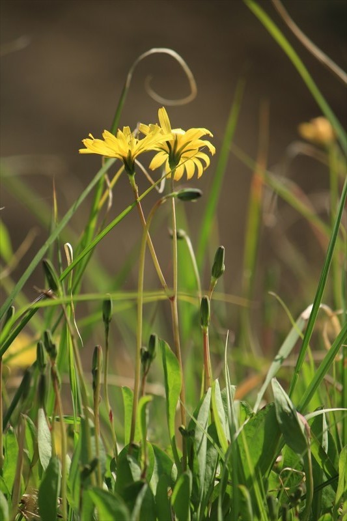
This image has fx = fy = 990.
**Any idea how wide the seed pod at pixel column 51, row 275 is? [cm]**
Roughly 0.3 cm.

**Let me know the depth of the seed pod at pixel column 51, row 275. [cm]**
Roughly 28.2 cm.

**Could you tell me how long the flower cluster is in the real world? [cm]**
Roughly 4.0 cm.

